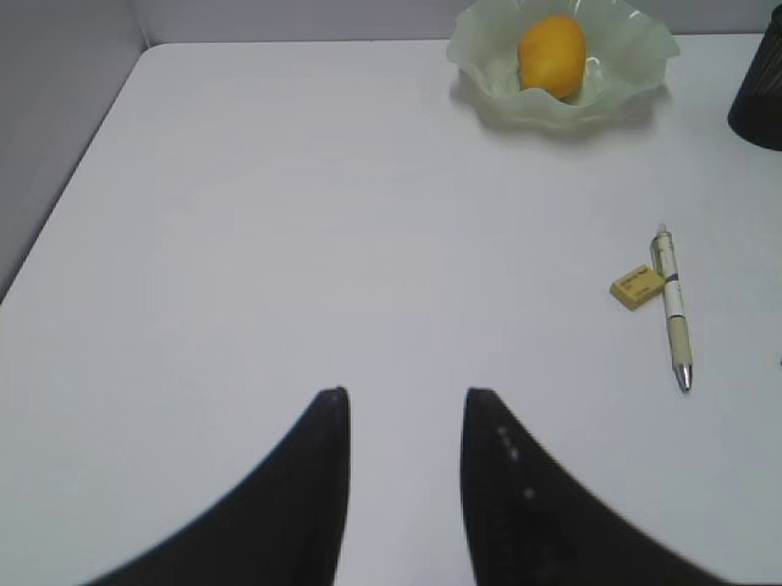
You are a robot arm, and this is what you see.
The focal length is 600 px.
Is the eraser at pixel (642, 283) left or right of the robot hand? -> Right, as far as I can tell.
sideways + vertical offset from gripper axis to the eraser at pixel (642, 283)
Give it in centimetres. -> Move 17.3 cm to the right and 8.8 cm down.
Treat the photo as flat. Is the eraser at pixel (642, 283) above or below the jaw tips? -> In the photo, the eraser at pixel (642, 283) is above the jaw tips.
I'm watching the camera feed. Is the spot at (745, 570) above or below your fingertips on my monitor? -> In the 2D image, the spot at (745, 570) is below the fingertips.
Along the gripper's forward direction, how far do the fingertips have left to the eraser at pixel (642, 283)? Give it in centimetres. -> Roughly 29.6 cm.
